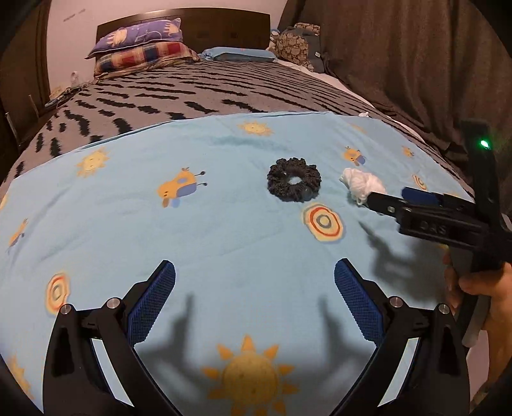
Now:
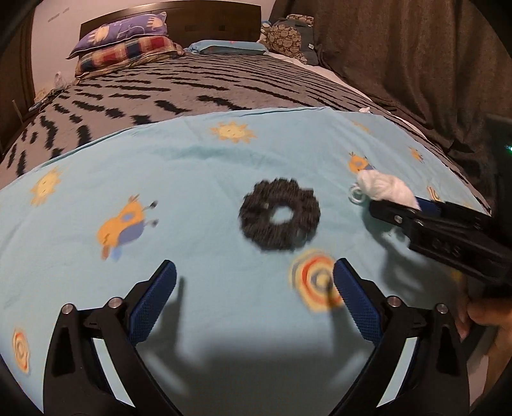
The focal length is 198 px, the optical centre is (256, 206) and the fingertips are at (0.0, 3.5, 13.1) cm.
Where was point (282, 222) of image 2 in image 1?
[296, 183]
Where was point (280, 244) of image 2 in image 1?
[295, 195]
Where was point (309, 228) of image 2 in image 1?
[314, 186]
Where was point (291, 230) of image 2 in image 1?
[302, 187]
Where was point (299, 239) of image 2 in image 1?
[307, 193]
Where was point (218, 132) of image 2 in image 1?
[244, 128]
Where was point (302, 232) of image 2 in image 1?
[309, 189]
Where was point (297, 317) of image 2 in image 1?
[308, 242]
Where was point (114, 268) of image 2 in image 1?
[174, 212]
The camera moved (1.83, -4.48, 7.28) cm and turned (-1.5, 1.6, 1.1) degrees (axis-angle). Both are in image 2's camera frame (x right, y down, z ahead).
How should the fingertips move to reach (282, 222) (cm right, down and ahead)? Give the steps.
Match in image 1: (296, 183)
Lens distortion: small
Without the rotation = (296, 183) rotated by (1.5, -1.6, -1.1) degrees = (290, 177)
Shift in y = 177 − 222 = -45 px
Pixels from centre = 177 − 206 = -29 px
Depth = (focal length × move down − pixels from centre × move ahead) ÷ shift = (198 × (-4.48) − (-29) × 7.28) ÷ (-45) = (-887.04 − (-211.12)) ÷ (-45) = -675.92 ÷ (-45) = 15.0 cm
Right of the camera = (x − centre x) × depth ÷ focal length = (282 − 256) × 15.0 ÷ 198 = 2.0 cm
Down from the camera = (y − centre y) × depth ÷ focal length = (222 − 206) × 15.0 ÷ 198 = 1.2 cm
Offset = (right, down, depth) − fingertips = (2.0, 1.2, 15.0) − (0.0, 3.5, 13.1) = (2.0, -2.3, 1.9) cm
Between the fingers? no
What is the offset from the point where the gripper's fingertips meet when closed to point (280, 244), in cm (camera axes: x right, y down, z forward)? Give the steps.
Match in image 1: (295, 195)
Lens distortion: small
Without the rotation = (295, 195) rotated by (1.5, -1.6, -1.1) degrees = (289, 189)
Shift in y = 189 − 244 = -55 px
Pixels from centre = 189 − 206 = -17 px
Depth = (focal length × move down − pixels from centre × move ahead) ÷ shift = (198 × (-4.48) − (-17) × 7.28) ÷ (-55) = (-887.04 − (-123.76)) ÷ (-55) = -763.28 ÷ (-55) = 13.9 cm
Right of the camera = (x − centre x) × depth ÷ focal length = (280 − 256) × 13.9 ÷ 198 = 1.7 cm
Down from the camera = (y − centre y) × depth ÷ focal length = (244 − 206) × 13.9 ÷ 198 = 2.7 cm
Offset = (right, down, depth) − fingertips = (1.7, 2.7, 13.9) − (0.0, 3.5, 13.1) = (1.7, -0.8, 0.8) cm
Between the fingers? maybe
